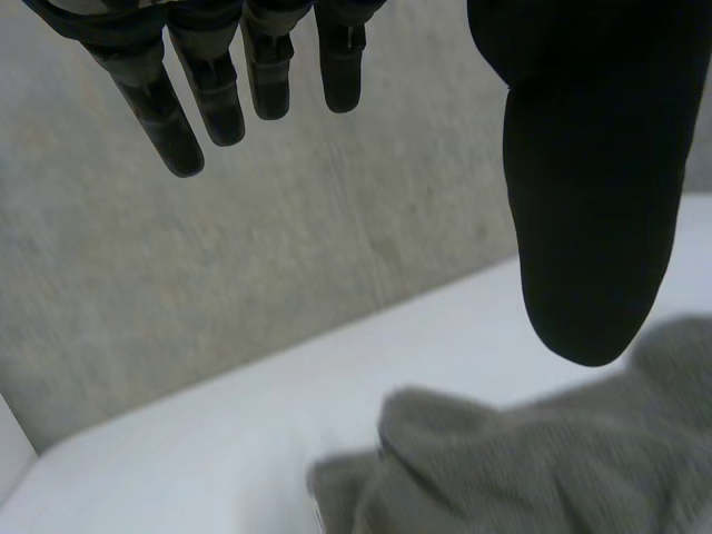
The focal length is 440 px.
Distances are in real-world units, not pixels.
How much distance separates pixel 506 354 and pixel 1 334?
67.7 cm

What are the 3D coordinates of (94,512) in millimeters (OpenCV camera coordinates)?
(-279, 256, 458)

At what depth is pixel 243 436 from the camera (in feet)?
1.68

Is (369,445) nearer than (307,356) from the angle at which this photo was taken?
Yes

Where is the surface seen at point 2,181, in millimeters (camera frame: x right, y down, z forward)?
(-465, -117, 568)

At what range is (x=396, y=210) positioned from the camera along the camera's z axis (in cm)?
72.6

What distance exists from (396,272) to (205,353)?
336 mm

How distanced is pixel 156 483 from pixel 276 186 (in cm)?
42.1

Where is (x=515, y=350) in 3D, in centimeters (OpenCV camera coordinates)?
(18.8, 9.5, 51.7)

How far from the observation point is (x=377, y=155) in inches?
27.59

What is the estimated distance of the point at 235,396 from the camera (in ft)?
2.00

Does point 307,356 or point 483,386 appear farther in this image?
point 307,356

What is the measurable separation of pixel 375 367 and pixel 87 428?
450 millimetres

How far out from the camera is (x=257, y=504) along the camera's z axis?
39.8cm

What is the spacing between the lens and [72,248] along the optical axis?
1.985 feet

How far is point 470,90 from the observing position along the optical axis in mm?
723

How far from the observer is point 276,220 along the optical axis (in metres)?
0.68

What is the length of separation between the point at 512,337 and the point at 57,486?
0.59 meters

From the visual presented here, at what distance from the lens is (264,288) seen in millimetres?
689

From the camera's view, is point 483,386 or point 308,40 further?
point 308,40

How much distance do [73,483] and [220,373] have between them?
0.23 metres
